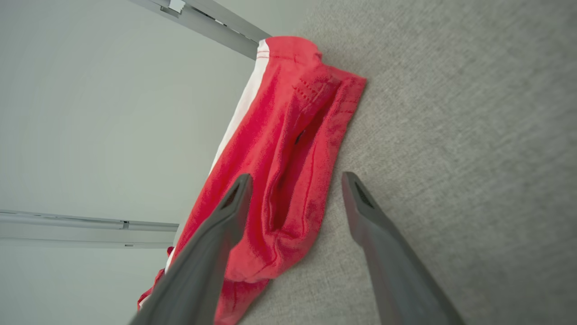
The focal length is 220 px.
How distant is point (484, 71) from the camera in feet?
0.262

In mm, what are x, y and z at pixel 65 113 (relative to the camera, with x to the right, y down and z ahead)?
(-615, -135, 588)

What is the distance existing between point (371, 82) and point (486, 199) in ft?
0.257

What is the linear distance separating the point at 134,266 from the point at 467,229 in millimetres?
1272

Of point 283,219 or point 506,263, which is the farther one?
point 283,219

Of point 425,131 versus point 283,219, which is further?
point 283,219

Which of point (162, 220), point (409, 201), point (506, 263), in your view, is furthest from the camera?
point (162, 220)

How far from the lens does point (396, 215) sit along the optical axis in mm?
95

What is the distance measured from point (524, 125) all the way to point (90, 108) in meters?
0.823

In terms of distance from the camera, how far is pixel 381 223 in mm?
78

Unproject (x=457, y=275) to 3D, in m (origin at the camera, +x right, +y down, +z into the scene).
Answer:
(0.058, 0.039, 0.074)

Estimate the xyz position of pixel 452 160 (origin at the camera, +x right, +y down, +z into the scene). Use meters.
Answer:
(0.062, -0.001, 0.083)

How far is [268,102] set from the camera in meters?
0.205

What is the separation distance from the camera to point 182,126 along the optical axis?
2.309ft

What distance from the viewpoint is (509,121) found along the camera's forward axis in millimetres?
71

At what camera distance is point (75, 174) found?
30.35 inches

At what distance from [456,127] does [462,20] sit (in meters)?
0.047

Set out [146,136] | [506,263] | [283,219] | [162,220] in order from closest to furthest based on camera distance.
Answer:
[506,263], [283,219], [146,136], [162,220]

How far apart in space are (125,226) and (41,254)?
0.305 meters

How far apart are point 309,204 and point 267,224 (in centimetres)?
2.6

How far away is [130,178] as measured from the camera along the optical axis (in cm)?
85.0

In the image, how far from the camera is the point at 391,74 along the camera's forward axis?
11.3 centimetres

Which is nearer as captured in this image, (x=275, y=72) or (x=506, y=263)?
(x=506, y=263)
